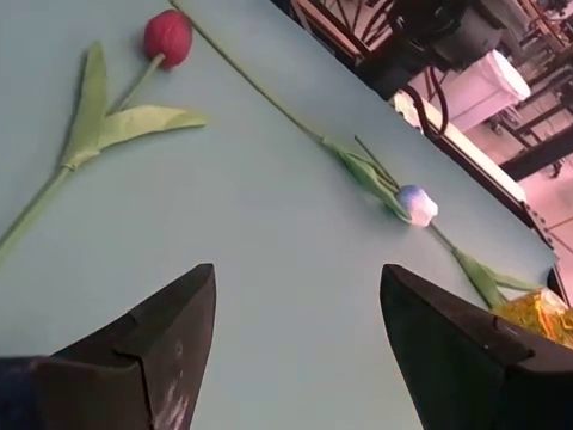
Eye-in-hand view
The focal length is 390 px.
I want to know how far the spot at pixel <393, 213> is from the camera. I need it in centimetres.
39.9
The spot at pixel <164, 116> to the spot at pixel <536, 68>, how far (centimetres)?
436.1
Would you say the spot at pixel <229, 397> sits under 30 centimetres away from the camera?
Yes
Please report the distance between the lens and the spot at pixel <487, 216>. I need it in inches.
20.4
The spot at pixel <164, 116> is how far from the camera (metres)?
0.253
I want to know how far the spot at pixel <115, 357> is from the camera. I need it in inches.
2.2
